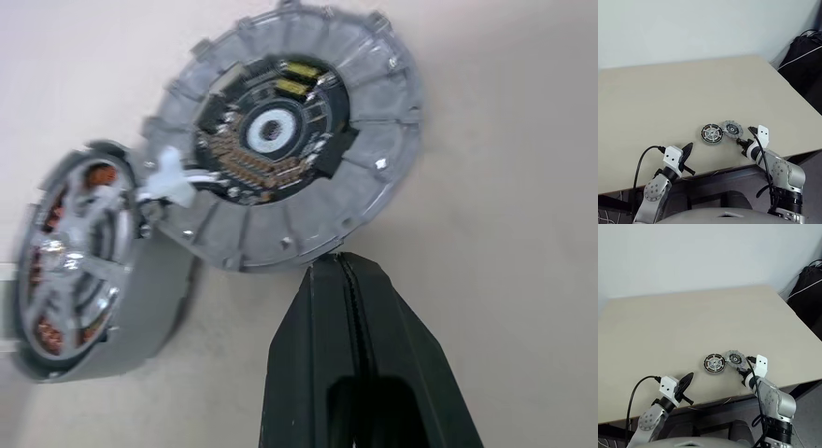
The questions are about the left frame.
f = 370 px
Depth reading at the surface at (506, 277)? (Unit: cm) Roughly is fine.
Around 9 cm
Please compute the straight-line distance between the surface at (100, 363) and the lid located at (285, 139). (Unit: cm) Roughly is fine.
Around 10 cm
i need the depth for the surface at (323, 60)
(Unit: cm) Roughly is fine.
Around 12 cm
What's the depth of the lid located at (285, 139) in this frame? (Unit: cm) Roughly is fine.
Around 11 cm
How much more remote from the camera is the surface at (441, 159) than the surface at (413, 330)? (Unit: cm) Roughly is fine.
Around 4 cm
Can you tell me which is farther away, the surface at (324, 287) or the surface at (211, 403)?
The surface at (211, 403)
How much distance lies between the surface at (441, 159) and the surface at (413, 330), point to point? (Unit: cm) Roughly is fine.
Around 6 cm
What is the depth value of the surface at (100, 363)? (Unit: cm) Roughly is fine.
Around 12 cm
